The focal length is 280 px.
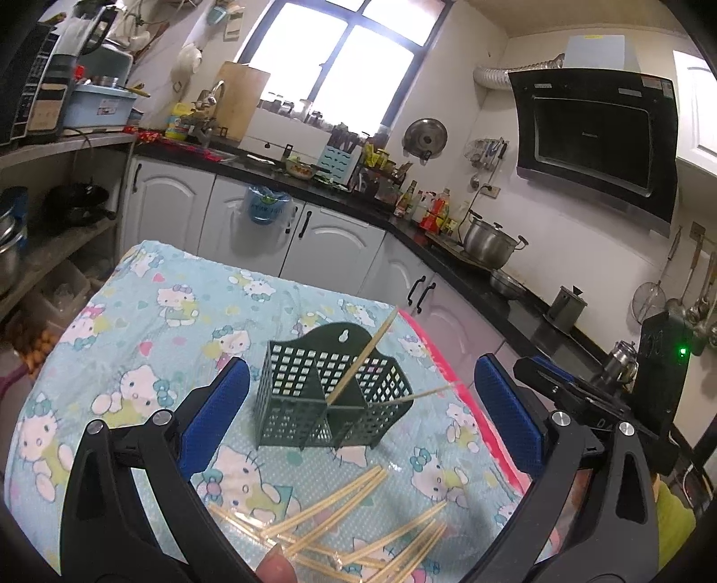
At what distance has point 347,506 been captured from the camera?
248 millimetres

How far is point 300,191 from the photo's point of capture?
1.096m

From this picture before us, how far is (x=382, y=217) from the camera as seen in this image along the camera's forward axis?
1.315 m

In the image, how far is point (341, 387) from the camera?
1.042ft

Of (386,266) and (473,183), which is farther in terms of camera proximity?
(473,183)

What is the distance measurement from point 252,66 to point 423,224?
148.4cm

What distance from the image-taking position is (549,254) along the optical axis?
1.056 m

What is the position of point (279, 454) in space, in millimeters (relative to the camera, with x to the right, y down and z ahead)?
(-95, 205, 283)

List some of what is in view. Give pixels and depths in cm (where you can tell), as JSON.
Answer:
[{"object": "light blue cartoon-cat cloth", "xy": [148, 314], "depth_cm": 36.6}, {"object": "dark green slotted utensil holder", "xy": [332, 395]}]

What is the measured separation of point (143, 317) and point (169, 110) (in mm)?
1421

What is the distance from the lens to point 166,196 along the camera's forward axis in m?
0.917

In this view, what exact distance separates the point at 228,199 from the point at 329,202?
0.438 meters

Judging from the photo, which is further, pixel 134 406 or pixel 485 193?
pixel 485 193

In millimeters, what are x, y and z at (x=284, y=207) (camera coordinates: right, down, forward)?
(-296, -317, 1063)

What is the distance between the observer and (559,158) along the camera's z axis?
2.990ft

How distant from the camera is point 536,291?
1085 mm

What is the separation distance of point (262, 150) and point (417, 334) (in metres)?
1.367

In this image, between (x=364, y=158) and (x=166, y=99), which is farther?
(x=364, y=158)
